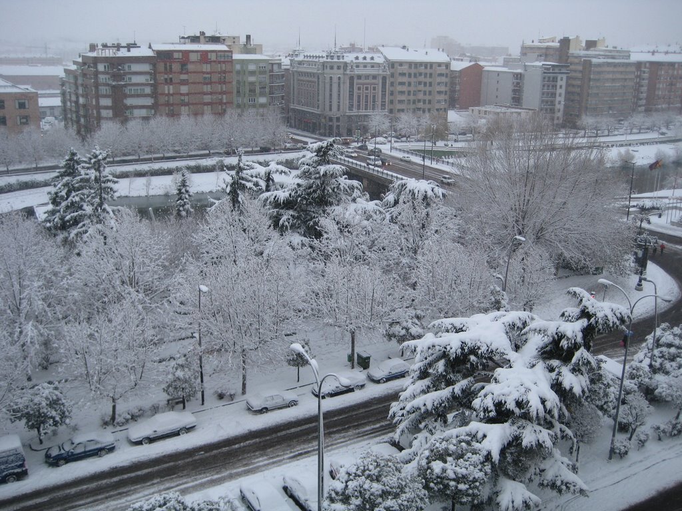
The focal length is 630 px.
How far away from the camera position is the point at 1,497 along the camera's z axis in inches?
854

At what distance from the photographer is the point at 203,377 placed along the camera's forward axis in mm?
30156

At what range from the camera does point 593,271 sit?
45.4 metres

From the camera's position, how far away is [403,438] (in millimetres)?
23625

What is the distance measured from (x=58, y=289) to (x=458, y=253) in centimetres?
2162

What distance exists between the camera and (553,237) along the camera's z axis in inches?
1677

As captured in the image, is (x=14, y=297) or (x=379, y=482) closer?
(x=379, y=482)

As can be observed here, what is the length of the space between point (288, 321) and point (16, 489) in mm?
13456

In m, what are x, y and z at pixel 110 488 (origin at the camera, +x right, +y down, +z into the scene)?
(-8.13, 8.21, 22.30)

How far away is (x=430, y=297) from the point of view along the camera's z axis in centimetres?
3344

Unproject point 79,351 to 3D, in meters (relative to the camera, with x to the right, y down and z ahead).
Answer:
(-10.86, 4.00, 26.28)

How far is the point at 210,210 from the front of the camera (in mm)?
41625

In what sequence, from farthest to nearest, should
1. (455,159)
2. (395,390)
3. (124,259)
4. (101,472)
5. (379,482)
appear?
(455,159) → (124,259) → (395,390) → (101,472) → (379,482)

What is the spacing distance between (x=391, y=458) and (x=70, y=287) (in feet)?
76.0

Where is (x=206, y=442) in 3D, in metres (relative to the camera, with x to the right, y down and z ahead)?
(-5.35, 7.44, 25.11)

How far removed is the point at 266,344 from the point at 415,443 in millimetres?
11184

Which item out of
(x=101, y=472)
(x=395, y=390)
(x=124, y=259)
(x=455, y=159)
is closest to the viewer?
(x=101, y=472)

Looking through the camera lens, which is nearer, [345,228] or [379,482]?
[379,482]

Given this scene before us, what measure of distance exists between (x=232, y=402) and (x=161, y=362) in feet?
16.0

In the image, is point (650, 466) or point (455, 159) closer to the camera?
point (650, 466)

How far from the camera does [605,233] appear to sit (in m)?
42.2

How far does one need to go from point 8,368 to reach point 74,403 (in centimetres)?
417

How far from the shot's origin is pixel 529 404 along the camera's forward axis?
18594mm
